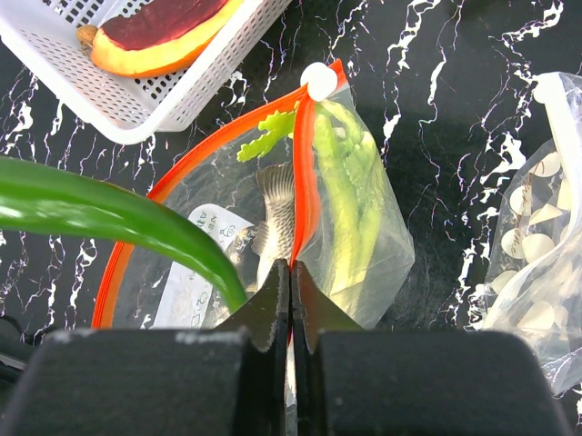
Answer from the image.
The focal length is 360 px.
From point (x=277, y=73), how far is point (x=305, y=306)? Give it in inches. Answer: 14.8 inches.
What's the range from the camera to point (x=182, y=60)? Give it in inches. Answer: 15.3 inches.
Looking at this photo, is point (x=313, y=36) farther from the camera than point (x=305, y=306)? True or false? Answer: True.
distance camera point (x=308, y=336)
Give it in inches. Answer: 2.9 inches.
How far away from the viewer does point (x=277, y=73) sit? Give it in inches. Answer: 16.3 inches.
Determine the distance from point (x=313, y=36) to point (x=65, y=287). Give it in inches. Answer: 17.3 inches.
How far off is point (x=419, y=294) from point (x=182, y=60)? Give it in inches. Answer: 14.1 inches.
